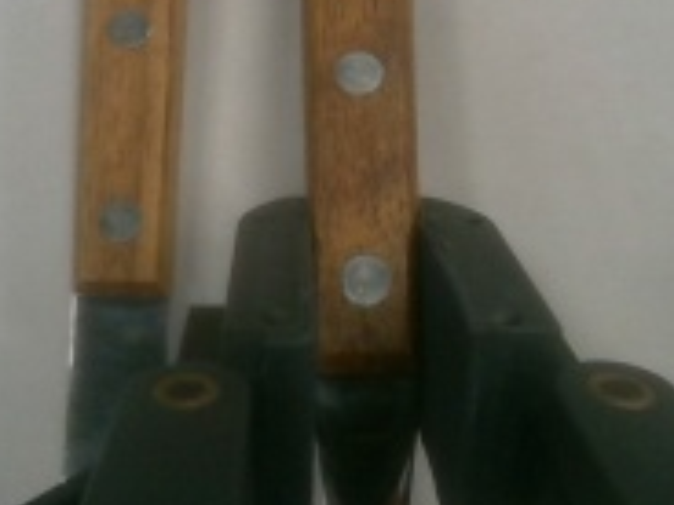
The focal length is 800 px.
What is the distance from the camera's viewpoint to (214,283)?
109mm

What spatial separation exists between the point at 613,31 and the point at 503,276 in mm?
69

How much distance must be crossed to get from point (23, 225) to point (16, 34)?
0.098 ft

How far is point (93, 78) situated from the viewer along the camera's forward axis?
0.341 feet

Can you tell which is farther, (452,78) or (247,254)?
(452,78)

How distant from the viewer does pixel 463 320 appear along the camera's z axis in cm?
7.4

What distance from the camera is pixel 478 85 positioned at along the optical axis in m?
0.125

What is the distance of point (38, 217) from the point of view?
0.371ft

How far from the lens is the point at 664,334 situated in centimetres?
12.3

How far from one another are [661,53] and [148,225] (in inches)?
3.41

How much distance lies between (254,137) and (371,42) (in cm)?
3.7

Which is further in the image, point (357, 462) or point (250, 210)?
point (250, 210)

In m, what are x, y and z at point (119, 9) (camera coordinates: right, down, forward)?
(-0.030, -0.033, 0.105)

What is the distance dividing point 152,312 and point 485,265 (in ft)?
0.132

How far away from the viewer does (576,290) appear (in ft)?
0.401

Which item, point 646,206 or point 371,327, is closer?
point 371,327

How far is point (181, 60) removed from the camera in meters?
0.107

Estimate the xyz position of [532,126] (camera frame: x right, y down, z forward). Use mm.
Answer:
(30, -20, 125)

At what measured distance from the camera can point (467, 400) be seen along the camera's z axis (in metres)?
0.073

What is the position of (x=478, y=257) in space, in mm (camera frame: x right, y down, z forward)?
(14, 0, 82)
